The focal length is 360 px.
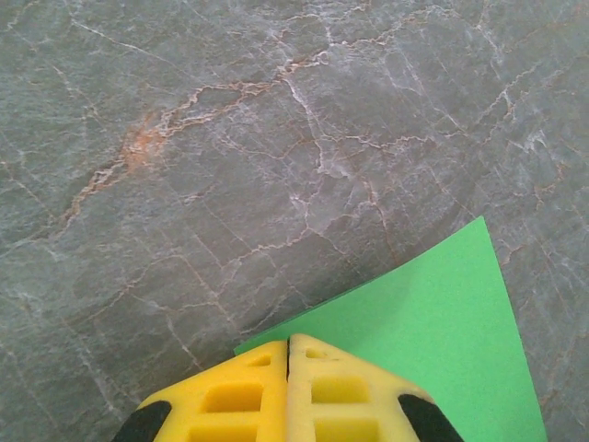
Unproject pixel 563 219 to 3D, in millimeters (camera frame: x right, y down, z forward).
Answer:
(149, -1, 196)

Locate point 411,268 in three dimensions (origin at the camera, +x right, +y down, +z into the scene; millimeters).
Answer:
(43, 16, 127)

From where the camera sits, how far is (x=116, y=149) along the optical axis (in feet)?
0.351

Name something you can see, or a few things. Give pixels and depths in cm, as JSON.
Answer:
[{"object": "sheet", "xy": [433, 341], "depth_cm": 11.3}]

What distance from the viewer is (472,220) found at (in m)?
0.164

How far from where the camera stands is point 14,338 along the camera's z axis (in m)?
0.085

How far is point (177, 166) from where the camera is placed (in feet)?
0.372

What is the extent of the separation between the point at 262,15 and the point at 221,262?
0.102 m

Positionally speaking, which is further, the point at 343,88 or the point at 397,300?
the point at 343,88

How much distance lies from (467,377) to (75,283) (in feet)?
0.397

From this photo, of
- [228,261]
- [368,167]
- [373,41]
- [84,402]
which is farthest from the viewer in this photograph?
[373,41]

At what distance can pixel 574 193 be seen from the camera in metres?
0.207

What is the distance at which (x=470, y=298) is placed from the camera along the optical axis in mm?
126

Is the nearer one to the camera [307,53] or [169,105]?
[169,105]

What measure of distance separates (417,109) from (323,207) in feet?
0.252

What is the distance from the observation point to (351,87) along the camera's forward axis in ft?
0.507

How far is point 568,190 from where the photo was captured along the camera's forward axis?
0.673 ft

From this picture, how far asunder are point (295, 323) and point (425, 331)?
0.134 feet
